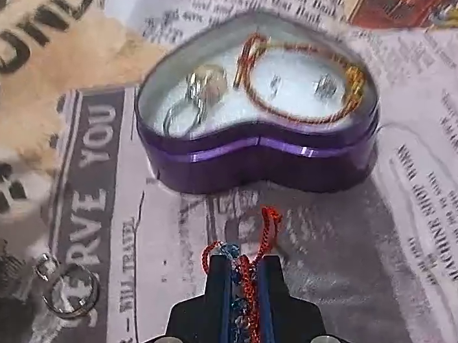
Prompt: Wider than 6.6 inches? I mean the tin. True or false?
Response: False

